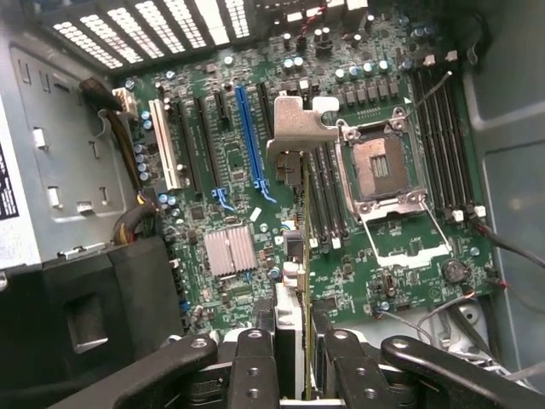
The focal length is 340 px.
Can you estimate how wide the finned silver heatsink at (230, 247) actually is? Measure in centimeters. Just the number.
4.4

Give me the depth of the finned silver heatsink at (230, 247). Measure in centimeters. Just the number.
32.6

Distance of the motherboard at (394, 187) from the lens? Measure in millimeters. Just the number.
321

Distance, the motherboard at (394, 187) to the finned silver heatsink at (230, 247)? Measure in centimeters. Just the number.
16.8

